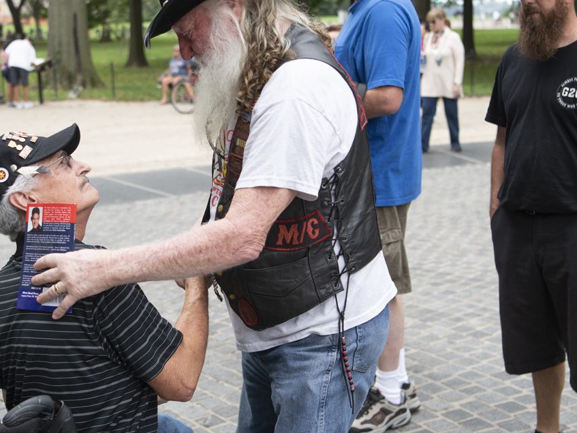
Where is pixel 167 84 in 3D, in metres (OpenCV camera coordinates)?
(-2.81, -3.06, 21.19)

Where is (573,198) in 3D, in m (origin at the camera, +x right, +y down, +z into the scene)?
(1.06, -0.07, 3.42)

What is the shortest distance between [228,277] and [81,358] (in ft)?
1.45

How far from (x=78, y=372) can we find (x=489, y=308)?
4293 mm

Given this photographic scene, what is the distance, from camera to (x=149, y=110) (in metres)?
20.3

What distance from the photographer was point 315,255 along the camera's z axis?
234 centimetres

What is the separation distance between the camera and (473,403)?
15.2 ft

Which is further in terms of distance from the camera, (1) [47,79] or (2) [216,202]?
(1) [47,79]

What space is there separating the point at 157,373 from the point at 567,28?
6.59 ft

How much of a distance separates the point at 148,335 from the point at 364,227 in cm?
64

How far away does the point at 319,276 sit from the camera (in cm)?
235

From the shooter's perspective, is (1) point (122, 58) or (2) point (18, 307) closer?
(2) point (18, 307)

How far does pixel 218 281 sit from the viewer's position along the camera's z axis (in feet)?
8.28

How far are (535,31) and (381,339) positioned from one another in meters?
1.46

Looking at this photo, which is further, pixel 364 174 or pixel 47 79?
pixel 47 79

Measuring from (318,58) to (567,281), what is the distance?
1.68m

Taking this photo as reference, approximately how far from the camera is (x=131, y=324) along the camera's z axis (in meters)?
2.33

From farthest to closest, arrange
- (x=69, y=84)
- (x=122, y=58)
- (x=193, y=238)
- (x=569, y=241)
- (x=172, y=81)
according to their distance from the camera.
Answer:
1. (x=122, y=58)
2. (x=69, y=84)
3. (x=172, y=81)
4. (x=569, y=241)
5. (x=193, y=238)

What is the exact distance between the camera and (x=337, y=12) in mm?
64165

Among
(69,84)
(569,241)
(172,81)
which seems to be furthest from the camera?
(69,84)

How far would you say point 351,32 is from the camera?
13.6 ft

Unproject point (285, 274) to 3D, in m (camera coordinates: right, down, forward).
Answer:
(-0.01, 0.15, 2.32)

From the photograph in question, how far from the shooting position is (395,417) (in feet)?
14.3
